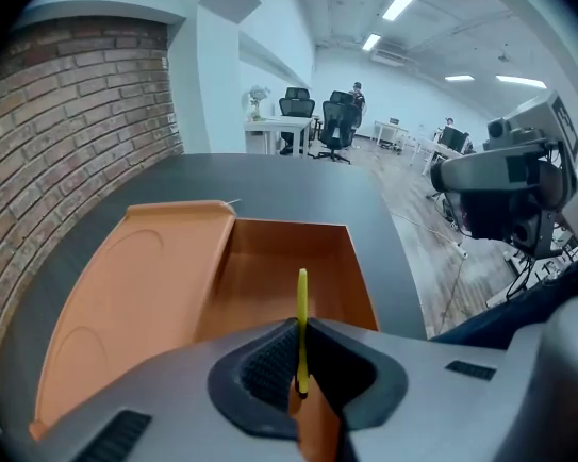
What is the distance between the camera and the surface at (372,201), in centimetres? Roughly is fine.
31 cm
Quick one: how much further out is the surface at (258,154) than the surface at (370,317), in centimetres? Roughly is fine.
41 cm
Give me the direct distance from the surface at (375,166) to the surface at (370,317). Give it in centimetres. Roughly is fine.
345 cm
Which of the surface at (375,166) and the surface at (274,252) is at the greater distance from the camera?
The surface at (375,166)
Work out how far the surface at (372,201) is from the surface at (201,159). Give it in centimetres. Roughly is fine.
54 cm
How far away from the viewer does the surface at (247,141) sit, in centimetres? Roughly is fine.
144 cm
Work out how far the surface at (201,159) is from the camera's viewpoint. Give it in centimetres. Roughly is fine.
50 cm
